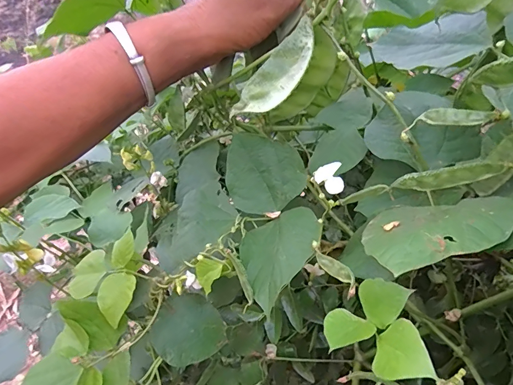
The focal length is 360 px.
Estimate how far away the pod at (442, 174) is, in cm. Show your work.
Opposite edges: (391, 187), (504, 165)
Real span ≈ 7.8 cm
Span in pixels = sqrt((504 - 391)^2 + (187 - 165)^2) = 115 px
Distance = focal length * real span / span in pixels = 360 * 7.8 / 115 = 24.4 cm
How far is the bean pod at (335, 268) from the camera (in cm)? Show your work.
Opposite edges: (315, 258), (355, 280)
Real span ≈ 3.3 cm
Span in pixels = sqrt((355 - 315)^2 + (280 - 258)^2) = 46 px
Distance = focal length * real span / span in pixels = 360 * 3.3 / 46 = 25.8 cm
